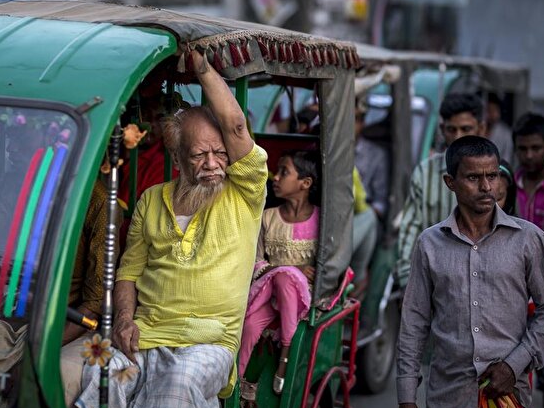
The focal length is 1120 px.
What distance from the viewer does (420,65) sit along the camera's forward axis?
28.7 feet

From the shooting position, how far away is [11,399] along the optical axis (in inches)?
135

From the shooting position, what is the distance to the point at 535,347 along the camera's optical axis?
417cm

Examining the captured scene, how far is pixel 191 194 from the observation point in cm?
428

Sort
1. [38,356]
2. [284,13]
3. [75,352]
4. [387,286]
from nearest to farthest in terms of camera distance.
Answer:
[38,356]
[75,352]
[387,286]
[284,13]

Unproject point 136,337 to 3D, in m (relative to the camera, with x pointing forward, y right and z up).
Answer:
(4.08, -0.49, -0.49)

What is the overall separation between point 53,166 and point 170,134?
0.89 metres

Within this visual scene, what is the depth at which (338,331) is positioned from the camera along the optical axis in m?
5.60

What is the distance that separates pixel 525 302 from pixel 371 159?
4192 mm

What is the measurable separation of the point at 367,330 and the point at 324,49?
9.79ft

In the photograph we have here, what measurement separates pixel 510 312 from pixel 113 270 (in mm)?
1505

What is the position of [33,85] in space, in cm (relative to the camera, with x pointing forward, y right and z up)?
(358, -76, 38)

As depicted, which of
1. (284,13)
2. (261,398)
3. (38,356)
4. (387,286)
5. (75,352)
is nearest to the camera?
(38,356)

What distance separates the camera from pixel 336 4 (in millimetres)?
53272

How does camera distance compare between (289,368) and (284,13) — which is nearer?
(289,368)

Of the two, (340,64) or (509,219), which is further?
(340,64)

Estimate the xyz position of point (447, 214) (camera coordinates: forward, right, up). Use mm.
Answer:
(6029, 941, -56)

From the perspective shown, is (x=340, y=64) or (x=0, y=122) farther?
(x=340, y=64)

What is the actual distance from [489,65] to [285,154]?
497cm

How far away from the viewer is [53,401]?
11.2 ft

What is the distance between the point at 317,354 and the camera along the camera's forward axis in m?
5.21

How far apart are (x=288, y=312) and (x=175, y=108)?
1.04 metres

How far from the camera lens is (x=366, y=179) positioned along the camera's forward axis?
834 cm
